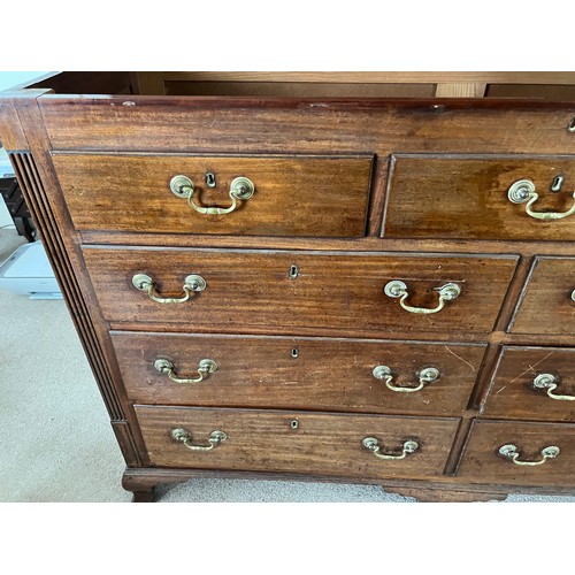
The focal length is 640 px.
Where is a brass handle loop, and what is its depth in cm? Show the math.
Location: (236, 193)
Opposite edges: (171, 191), (252, 194)
Size in the image = sqrt((252 - 171)^2 + (194 - 191)^2) = 81 px
Physical size ≈ 11.8 cm
Distance from the camera = focal length * physical size / size in the image = 640 * 11.8 / 81 = 93.2 cm
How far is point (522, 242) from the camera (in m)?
0.968
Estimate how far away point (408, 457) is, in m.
1.245
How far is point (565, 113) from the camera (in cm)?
87.2
